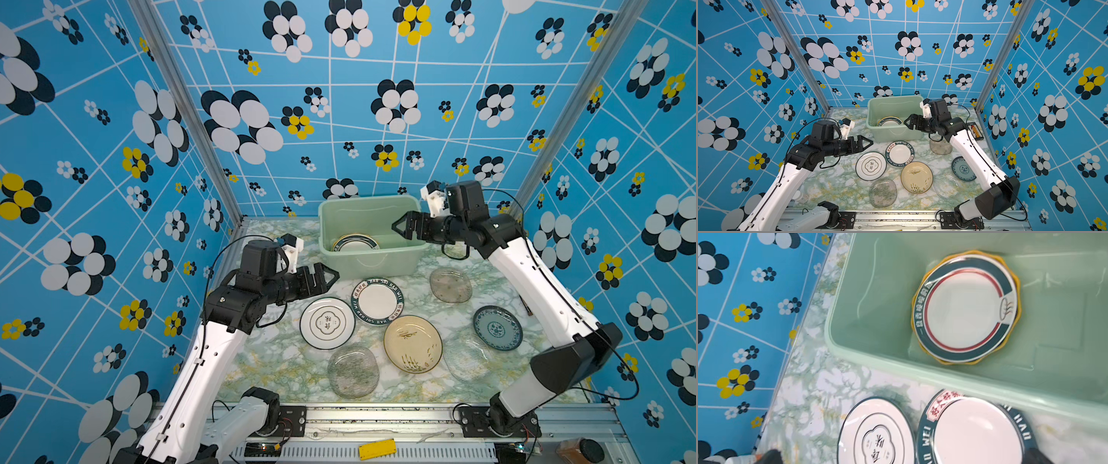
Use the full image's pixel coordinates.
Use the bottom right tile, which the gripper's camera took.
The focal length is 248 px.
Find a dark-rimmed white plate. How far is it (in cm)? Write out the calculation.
Location: (966, 307)
Edges: (921, 346), (1010, 271)
Span in the image = √((1010 − 921)² + (346 − 271)²) = 116 px
Actual span ≈ 18.6 cm
Depth = focal length × actual span ÷ span in the image = 248 × 18.6 ÷ 116 = 39.8 cm
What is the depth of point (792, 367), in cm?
67.9
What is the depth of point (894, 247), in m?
0.431
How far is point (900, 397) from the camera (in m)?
0.473
